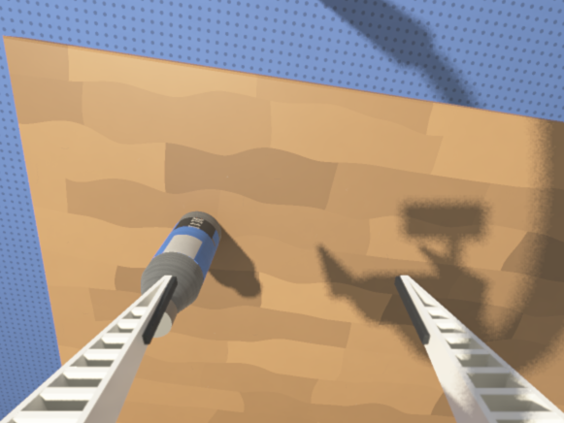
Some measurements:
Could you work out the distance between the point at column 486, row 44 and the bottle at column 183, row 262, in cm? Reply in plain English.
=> The segment joining the point at column 486, row 44 and the bottle at column 183, row 262 has a length of 125.0 centimetres.
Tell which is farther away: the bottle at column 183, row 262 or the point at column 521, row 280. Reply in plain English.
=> Between the bottle at column 183, row 262 and the point at column 521, row 280, the one lying at greater depth is the point at column 521, row 280.
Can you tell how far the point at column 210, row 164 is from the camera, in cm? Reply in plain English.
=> The scene depth at the point at column 210, row 164 is 33.7 centimetres.
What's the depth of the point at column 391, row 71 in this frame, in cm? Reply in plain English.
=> The point at column 391, row 71 sits 112.3 centimetres from the camera.
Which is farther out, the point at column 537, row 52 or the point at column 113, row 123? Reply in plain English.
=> Of the point at column 537, row 52 and the point at column 113, row 123, the one sitting further away is the point at column 537, row 52.
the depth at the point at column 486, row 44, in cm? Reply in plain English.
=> The camera is separated from the point at column 486, row 44 by 108.1 centimetres.
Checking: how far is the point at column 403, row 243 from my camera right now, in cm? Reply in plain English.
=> The z-distance from the camera to the point at column 403, row 243 is 36.9 centimetres.
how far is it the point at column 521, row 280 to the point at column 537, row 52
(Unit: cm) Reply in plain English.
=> The point at column 537, row 52 lies at a distance from the point at column 521, row 280 of about 108.5 centimetres.
